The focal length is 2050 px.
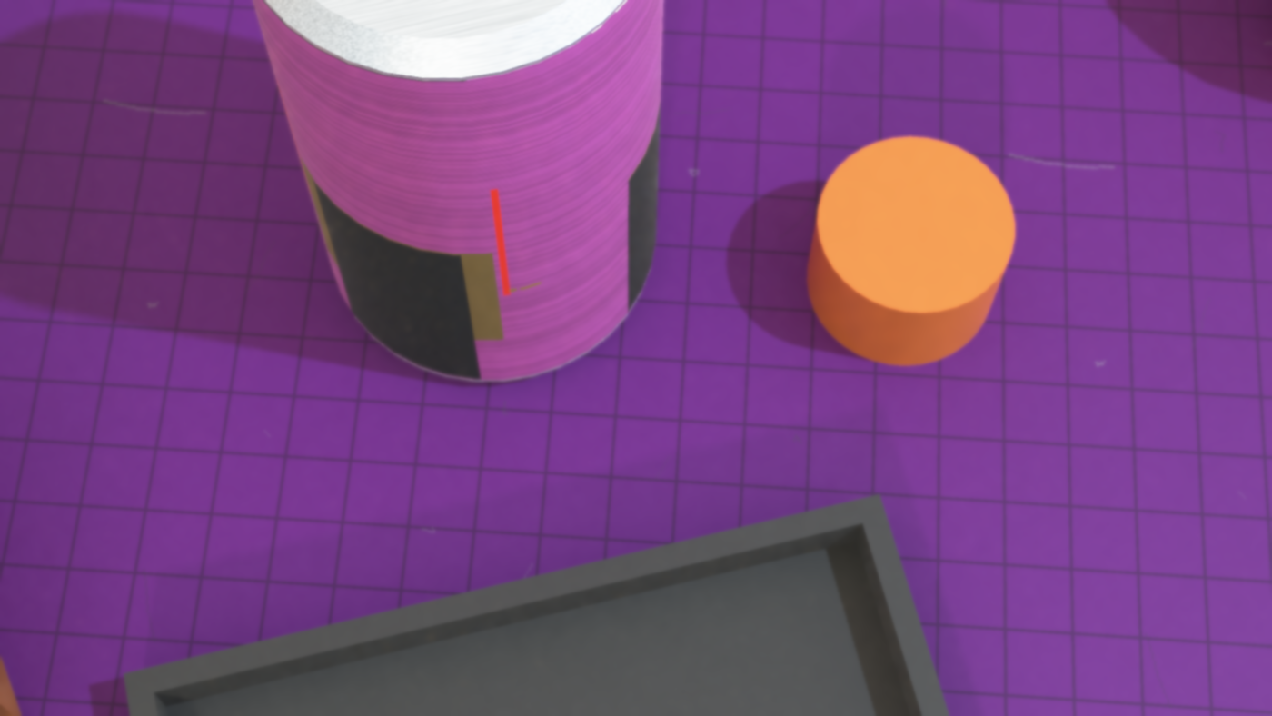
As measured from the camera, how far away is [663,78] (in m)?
0.435

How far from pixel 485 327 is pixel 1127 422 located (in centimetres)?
12.9

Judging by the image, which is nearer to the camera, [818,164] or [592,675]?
[592,675]

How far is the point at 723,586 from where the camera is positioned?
15.24 inches

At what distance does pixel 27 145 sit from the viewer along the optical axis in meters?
0.428

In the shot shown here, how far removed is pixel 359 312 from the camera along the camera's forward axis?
400mm

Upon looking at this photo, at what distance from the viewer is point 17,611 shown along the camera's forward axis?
38.8 centimetres

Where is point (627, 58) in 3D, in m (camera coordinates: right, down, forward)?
(-0.001, -0.047, 0.320)

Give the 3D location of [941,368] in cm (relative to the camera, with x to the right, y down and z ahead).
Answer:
(6.1, 0.2, 40.9)

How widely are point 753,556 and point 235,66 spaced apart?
15.5 centimetres

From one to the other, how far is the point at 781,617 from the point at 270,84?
0.157m

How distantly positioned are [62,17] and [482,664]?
0.562 feet

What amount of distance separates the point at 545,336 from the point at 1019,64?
0.410 feet

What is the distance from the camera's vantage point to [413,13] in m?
0.298

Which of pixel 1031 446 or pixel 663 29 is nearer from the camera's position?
pixel 1031 446

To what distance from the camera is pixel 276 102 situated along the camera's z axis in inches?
17.01

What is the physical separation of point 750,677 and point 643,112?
10.9 cm

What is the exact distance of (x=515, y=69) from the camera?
0.982 feet

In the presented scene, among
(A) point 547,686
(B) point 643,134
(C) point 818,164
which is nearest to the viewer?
(B) point 643,134

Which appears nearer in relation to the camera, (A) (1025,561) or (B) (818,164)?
(A) (1025,561)

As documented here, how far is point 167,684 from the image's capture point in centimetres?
36.8

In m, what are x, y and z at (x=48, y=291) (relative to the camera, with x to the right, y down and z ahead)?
(-0.119, -0.013, 0.414)

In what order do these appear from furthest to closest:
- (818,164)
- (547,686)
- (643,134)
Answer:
(818,164)
(547,686)
(643,134)
